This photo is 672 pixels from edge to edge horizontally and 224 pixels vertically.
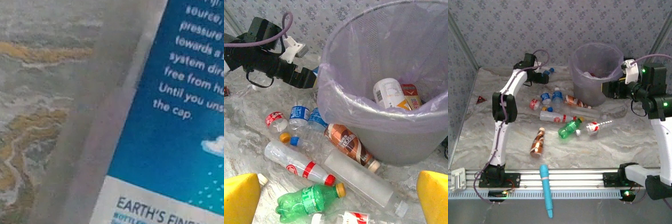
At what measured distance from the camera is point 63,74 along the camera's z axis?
0.136 metres

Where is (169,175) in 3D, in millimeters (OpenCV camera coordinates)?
(10, 11, 81)

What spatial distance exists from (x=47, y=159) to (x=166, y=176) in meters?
0.060

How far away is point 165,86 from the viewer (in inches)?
3.25

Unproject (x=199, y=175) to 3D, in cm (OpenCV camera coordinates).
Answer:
(1.6, 1.2, 8.1)

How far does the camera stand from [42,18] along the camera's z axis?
13.6cm

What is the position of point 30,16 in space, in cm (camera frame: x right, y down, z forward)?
(-2.4, -2.9, 13.6)

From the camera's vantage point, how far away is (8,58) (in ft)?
0.441

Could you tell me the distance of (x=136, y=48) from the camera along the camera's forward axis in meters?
0.086

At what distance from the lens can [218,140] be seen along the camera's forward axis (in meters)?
0.081

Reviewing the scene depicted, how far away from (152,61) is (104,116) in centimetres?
1.4

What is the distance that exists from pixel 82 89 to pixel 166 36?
0.056 metres

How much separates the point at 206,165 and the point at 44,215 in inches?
2.62

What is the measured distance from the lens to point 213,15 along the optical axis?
0.083 metres

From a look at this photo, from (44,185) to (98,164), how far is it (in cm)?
5.3

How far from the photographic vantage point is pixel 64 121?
13.5cm

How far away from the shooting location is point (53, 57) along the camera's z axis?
0.445 ft

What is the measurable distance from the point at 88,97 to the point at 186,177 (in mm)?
61
